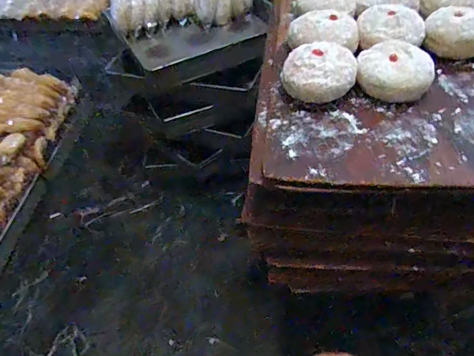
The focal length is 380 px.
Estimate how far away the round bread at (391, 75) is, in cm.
45.3
